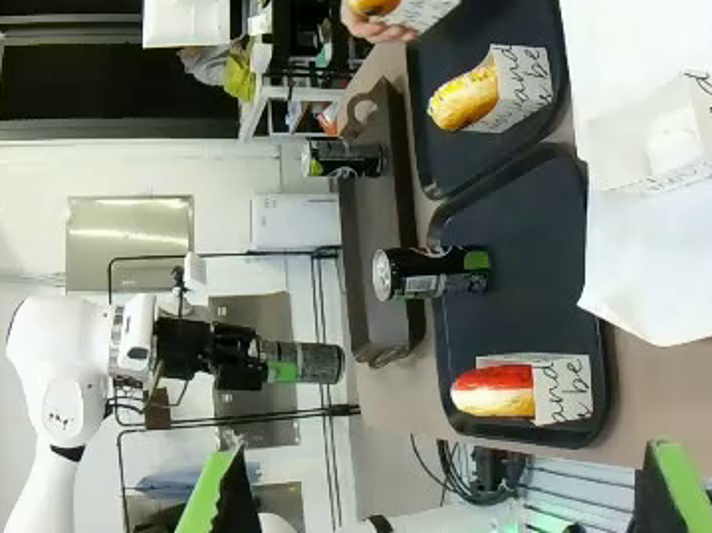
1. The surface at x=104, y=282 is how far from the camera? Tell me briefly.
In this image, the depth of the surface at x=104, y=282 is roughly 3.79 meters.
2. The surface at x=30, y=84 is how far from the camera? Tell me briefly.
In this image, the depth of the surface at x=30, y=84 is roughly 3.73 meters.
3. The surface at x=106, y=474 is how far from the camera? Tell me briefly.
In this image, the depth of the surface at x=106, y=474 is roughly 3.58 meters.
